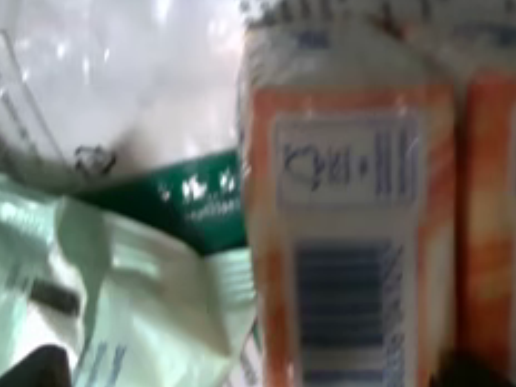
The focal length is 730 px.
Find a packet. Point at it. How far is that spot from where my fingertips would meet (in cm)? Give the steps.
Where the fingertips would meet: pixel (238, 385), depth ≈ 9.5 cm
Packet: pixel (345, 107), depth ≈ 8.2 cm
Forward = object depth - fingertip depth = 8.2 - 9.5 = -1.3 cm
Right of the fingertips ≈ 1.2 cm
Down from the fingertips ≈ -3.6 cm
Straight-line distance = sqrt(forward^2 + right^2 + down^2) = sqrt((-1.3)^2 + 1.2^2 + (-3.6)^2) = 4.0 cm
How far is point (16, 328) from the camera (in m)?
0.130
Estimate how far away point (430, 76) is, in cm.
8.6
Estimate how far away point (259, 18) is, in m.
0.131
